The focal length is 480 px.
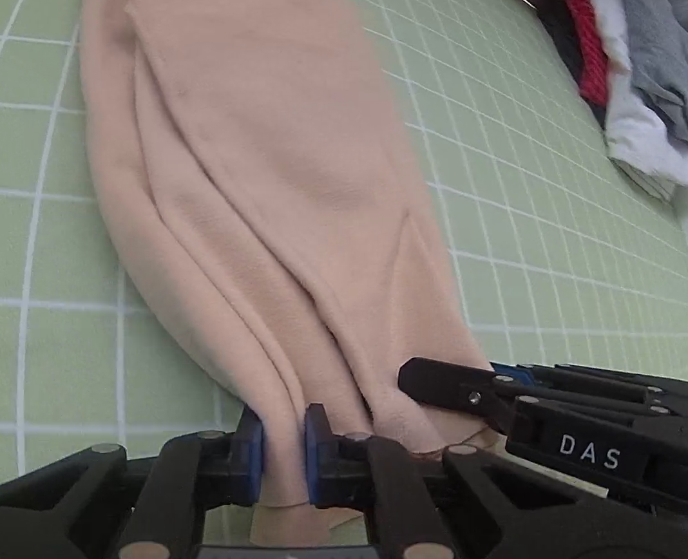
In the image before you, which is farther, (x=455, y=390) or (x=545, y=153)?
(x=545, y=153)

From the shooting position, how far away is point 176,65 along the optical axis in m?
0.192

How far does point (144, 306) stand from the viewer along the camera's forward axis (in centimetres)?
17.6

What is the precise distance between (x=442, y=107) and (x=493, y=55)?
0.181 m

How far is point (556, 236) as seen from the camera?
1.252 ft

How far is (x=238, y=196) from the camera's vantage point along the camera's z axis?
7.21 inches

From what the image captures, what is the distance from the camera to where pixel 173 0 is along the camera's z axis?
0.674 feet

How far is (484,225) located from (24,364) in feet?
0.934

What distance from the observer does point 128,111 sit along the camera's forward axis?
0.597 ft

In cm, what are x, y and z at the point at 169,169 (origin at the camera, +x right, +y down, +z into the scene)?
(-6.6, -4.3, 17.2)

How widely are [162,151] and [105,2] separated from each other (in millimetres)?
109

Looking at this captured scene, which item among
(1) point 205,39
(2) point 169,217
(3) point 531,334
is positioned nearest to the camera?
(2) point 169,217

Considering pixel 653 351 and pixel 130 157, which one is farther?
pixel 653 351

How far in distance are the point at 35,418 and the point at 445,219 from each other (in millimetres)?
250

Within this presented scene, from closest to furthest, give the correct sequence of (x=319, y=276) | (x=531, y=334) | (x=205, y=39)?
(x=319, y=276), (x=205, y=39), (x=531, y=334)

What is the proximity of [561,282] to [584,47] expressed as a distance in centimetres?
45.8

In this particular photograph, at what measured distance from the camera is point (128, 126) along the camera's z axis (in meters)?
0.179

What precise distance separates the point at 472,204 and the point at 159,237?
0.230 metres

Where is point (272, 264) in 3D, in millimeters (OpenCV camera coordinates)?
(-26, -6, 176)

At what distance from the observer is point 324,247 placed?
0.202 metres

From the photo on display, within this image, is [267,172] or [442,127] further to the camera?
[442,127]

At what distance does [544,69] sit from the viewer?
1.802ft

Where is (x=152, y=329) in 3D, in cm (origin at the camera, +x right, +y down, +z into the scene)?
(-7.3, 1.9, 17.4)
